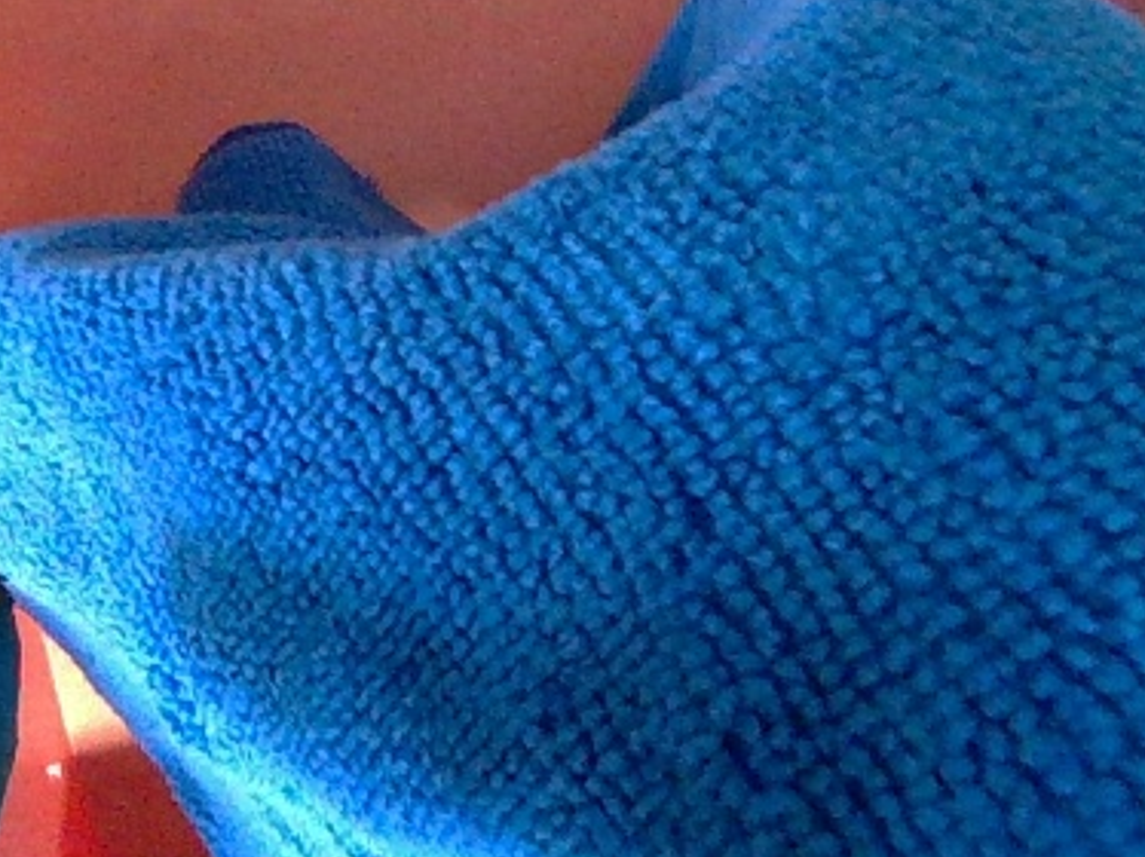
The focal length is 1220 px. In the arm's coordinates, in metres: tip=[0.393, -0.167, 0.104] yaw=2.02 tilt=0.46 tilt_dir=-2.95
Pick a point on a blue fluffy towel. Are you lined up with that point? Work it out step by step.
Blue fluffy towel: pixel (776, 515)
Where the gripper would land: (500, 622)
Error right in the picture: about 0.008 m
Error up in the picture: about 0.016 m
Picture right, in the arm's axes = (cos(yaw), sin(yaw)) = (cos(2.02), sin(2.02)) = (-0.434, 0.901)
Picture up, in the arm's axes = (-sin(yaw), cos(yaw)) = (-0.901, -0.434)
Move = error right * picture right + error up * picture up = 0.008 * (-0.434, 0.901) + 0.016 * (-0.901, -0.434) = (-0.018, 0.000) m
Goal = tip + move = (0.393, -0.167) + (-0.018, 0.000) = (0.375, -0.167) m
Distance to move = sqrt((-0.018)^2 + 0.000^2) = 0.018 m
Lined up (within 0.02 m)? 0.018 < 0.02, so yes
